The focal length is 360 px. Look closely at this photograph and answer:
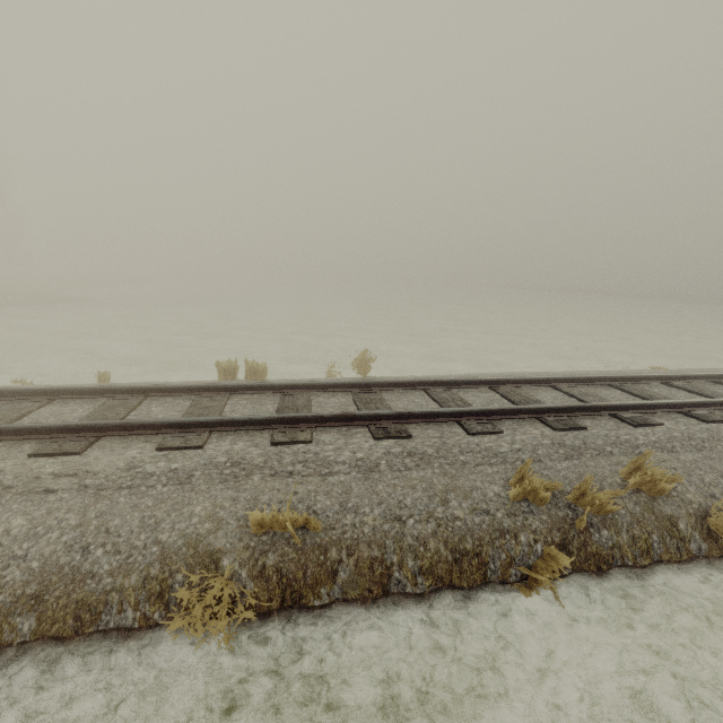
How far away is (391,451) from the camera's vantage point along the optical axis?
4.84 meters

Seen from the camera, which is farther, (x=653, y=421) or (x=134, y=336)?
(x=134, y=336)

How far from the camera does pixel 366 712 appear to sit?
3.03 meters

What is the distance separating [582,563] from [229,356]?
1346 centimetres

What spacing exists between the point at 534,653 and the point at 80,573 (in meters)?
4.28

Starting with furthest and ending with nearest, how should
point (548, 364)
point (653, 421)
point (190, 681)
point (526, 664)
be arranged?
point (548, 364)
point (653, 421)
point (526, 664)
point (190, 681)

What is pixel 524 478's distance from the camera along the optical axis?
4.10 metres

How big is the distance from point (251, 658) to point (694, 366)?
19.6 meters

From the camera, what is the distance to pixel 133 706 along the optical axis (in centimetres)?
292

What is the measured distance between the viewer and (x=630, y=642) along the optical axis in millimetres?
3643

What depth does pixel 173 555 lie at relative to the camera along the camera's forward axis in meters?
3.33

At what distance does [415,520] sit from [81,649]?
3.10m

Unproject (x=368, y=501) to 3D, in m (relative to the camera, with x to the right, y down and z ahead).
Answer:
(0.08, 1.55, 4.01)

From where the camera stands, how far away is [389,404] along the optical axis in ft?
20.5

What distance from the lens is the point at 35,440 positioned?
15.7ft

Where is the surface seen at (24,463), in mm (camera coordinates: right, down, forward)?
(-3935, 1193, 4219)

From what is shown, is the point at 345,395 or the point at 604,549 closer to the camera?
the point at 604,549

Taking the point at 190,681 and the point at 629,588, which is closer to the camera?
the point at 190,681

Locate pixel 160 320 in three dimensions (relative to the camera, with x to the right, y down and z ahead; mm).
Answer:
(-11735, -2413, 21156)

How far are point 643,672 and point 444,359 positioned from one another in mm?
12205

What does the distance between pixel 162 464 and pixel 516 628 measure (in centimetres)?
425

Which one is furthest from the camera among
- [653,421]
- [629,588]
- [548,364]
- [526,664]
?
[548,364]
